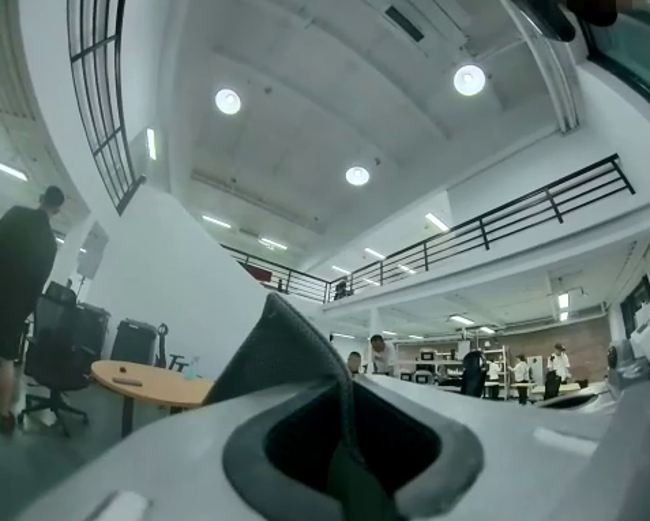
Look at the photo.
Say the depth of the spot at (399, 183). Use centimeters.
It's roughly 475.9 cm from the lens.
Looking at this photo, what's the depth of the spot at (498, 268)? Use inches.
93.7 in.
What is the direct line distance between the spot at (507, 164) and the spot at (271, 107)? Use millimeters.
It's about 4807 mm.
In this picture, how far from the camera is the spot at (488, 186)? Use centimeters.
I'd estimate 300.7 cm.
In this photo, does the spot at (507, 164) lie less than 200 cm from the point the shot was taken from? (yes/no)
No
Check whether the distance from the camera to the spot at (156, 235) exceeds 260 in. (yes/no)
No
